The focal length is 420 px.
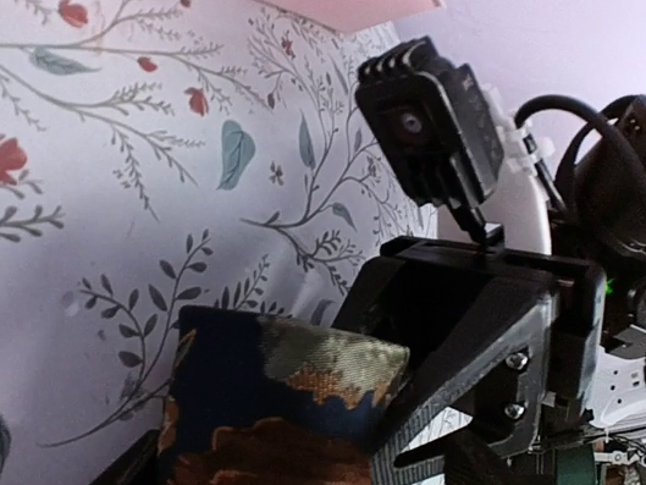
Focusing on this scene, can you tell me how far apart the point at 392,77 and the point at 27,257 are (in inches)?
4.19

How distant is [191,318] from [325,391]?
29 mm

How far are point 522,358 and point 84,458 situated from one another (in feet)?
0.404

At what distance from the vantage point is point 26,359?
0.072 metres

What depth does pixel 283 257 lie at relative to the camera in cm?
16.8

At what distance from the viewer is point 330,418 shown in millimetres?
70

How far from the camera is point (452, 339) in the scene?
0.378 feet

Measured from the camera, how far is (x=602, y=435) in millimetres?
627

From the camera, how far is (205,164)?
0.453 ft

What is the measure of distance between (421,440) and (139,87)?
0.892 feet

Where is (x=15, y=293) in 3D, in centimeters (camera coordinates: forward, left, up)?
(7.3, 6.7, -1.1)

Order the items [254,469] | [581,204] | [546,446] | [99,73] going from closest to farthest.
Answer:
[254,469] < [99,73] < [581,204] < [546,446]

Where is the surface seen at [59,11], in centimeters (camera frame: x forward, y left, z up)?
(9.1, 7.6, 6.7)

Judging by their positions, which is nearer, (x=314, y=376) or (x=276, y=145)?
(x=314, y=376)

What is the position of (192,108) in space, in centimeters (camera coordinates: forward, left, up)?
(13.7, 4.6, 4.7)

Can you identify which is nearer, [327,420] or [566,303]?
[327,420]

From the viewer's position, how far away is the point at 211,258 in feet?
0.433

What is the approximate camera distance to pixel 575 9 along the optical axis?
18.24 inches

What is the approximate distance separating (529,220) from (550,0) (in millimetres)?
543

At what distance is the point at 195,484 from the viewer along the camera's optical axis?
0.213 ft

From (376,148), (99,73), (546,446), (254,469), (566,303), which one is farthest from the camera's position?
(546,446)

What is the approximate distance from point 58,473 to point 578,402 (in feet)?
0.540
